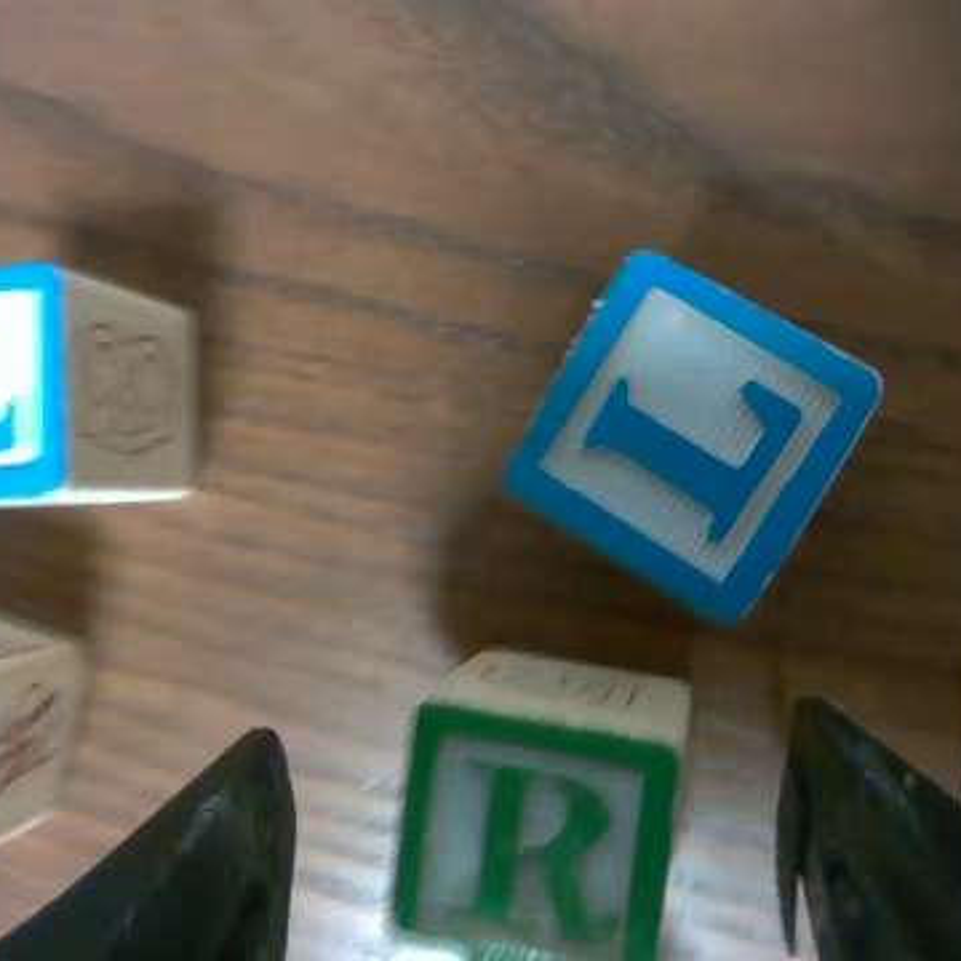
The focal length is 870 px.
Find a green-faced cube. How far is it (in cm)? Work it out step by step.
Location: (551, 735)
Endpoints: (406, 789), (673, 825)
Size in the image = √((673 - 406)² + (825 - 789)²) = 269 px
Actual size ≈ 3.0 cm
Depth = focal length · actual size / size in the image = 870 · 3.0 / 269 = 9.7 cm
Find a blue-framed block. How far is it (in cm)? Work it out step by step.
Location: (625, 436)
Endpoints: (567, 358), (816, 509)
Size in the image = √((816 - 567)² + (509 - 358)²) = 291 px
Actual size ≈ 3.1 cm
Depth = focal length · actual size / size in the image = 870 · 3.1 / 291 = 9.3 cm
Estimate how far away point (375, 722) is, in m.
0.131
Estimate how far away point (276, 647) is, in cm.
13.4
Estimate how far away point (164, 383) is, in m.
0.131
